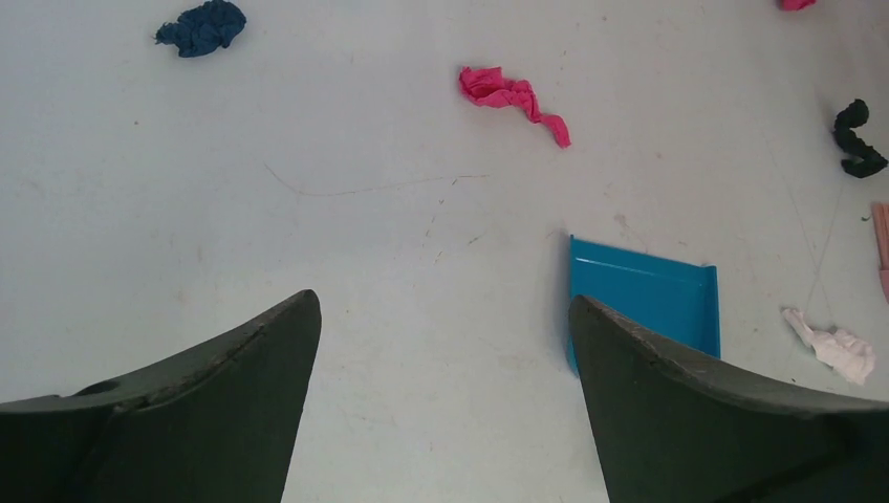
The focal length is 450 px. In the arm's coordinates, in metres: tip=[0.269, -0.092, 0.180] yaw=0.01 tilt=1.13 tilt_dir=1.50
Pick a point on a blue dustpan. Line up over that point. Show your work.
Blue dustpan: pixel (658, 290)
Going straight down, the gripper lands at: (406, 337)
Offset right in the image ~ 0.197 m
Offset up in the image ~ 0.036 m
Image right, in the arm's axes = (cos(yaw), sin(yaw)) = (cos(0.01), sin(0.01)) = (1.000, 0.010)
Image up, in the arm's axes = (-sin(yaw), cos(yaw)) = (-0.010, 1.000)
Move = offset right * image right + offset up * image up = 0.197 * (1.000, 0.010) + 0.036 * (-0.010, 1.000) = (0.197, 0.038) m
Goal = tip + move = (0.269, -0.092) + (0.197, 0.038) = (0.466, -0.054) m
Distance to move = sqrt(0.197**2 + 0.038**2) = 0.201 m
Lined up before moving (within 0.02 m)? 0.201 >= 0.02, so no
